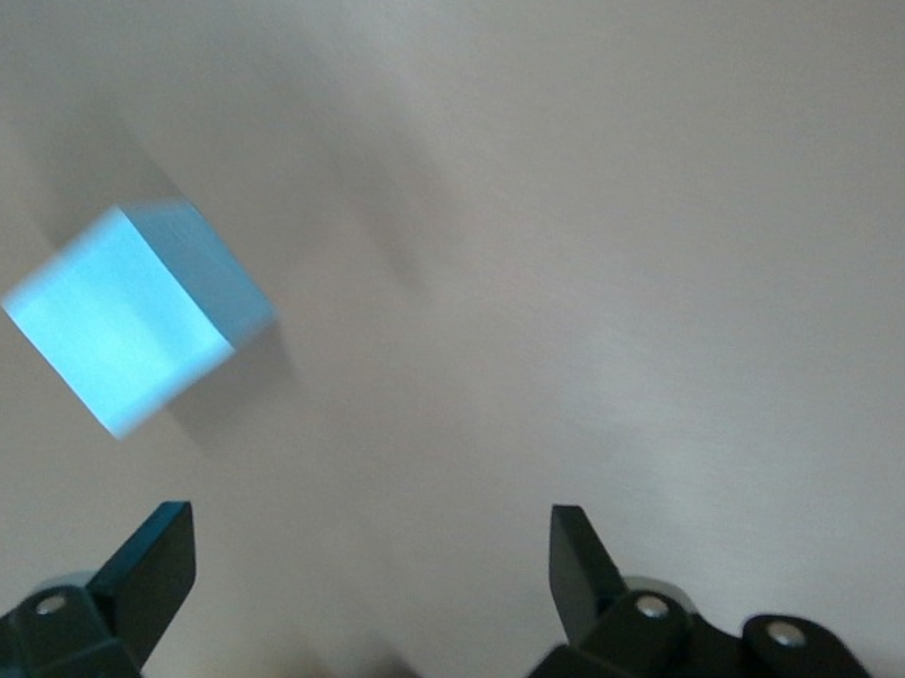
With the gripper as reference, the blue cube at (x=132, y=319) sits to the left.
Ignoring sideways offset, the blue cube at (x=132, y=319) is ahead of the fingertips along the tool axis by 5.5 centimetres.
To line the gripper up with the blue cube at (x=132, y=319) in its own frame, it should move 8.9 centimetres to the left and 5.4 centimetres up.
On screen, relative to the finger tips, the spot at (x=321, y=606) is lower.
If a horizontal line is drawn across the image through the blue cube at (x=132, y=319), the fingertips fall below it.
